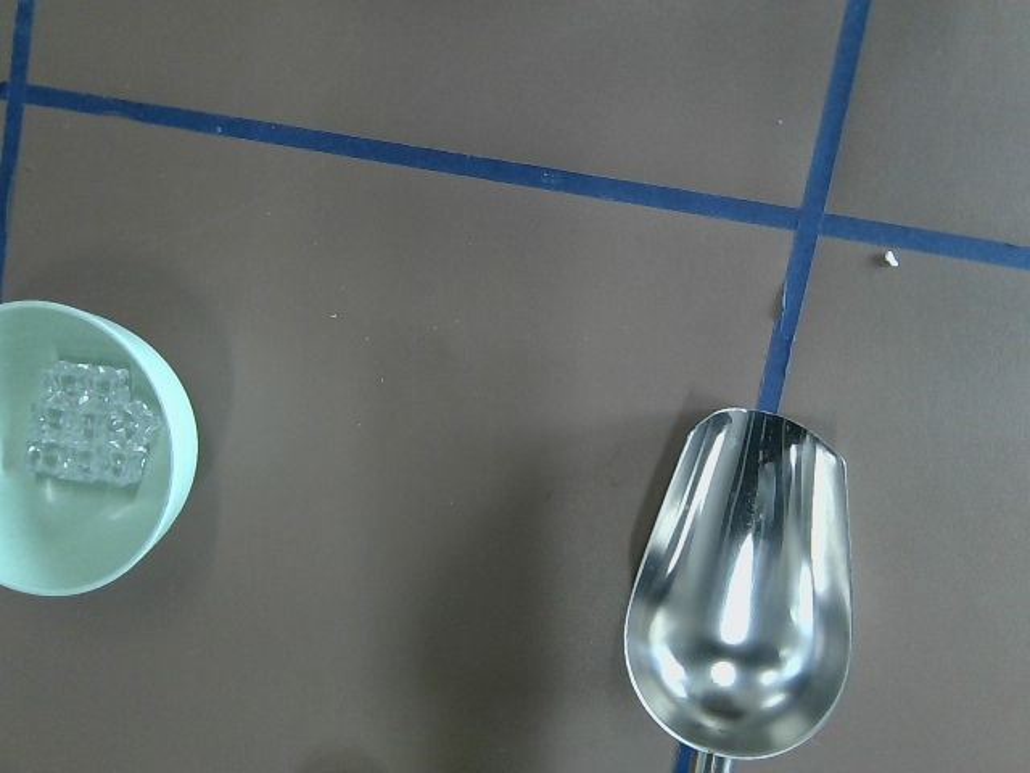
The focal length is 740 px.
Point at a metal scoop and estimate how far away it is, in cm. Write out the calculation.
Location: (737, 619)
Endpoints: (633, 591), (850, 591)
Size in the image = 850 − 633 = 217 px
True size ≈ 9.7 cm
Depth = focal length × true size ÷ size in the image = 740 × 9.7 ÷ 217 = 33.1 cm
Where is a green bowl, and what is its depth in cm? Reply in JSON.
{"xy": [73, 538], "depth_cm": 37.7}
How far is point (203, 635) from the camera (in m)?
0.394
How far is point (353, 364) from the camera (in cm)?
37.1
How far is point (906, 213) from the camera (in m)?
0.334
